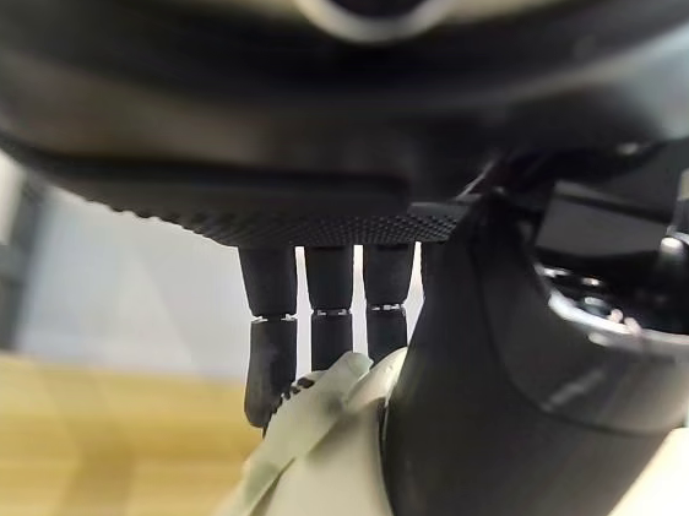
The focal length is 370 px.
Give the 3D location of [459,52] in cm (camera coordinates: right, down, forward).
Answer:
(1.4, -2.5, 4.6)

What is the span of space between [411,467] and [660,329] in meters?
0.050

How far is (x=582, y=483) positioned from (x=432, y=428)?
2.5cm

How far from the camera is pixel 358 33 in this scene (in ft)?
0.147

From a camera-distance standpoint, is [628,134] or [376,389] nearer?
[628,134]

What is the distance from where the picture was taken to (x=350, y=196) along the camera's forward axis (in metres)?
0.059

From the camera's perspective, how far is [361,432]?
8.1 cm

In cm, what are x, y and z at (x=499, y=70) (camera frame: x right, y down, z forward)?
(2.0, -2.4, 4.7)

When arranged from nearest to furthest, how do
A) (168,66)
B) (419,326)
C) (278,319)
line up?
(168,66)
(419,326)
(278,319)

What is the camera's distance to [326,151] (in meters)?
0.054

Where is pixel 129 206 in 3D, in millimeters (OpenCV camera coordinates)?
(-35, -8, 63)

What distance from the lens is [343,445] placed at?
0.080 metres

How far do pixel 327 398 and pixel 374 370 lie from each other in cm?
1.4

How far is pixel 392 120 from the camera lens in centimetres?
5.1

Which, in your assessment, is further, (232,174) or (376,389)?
(376,389)

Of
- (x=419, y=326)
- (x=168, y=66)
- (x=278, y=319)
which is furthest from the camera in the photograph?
(x=278, y=319)

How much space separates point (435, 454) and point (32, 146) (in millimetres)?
80

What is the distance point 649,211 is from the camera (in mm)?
53

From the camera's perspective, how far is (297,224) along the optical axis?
8.5cm

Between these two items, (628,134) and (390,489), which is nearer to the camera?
(628,134)

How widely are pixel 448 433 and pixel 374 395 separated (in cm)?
2.6

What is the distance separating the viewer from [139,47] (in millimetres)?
46

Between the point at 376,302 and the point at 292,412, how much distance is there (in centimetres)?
6.6
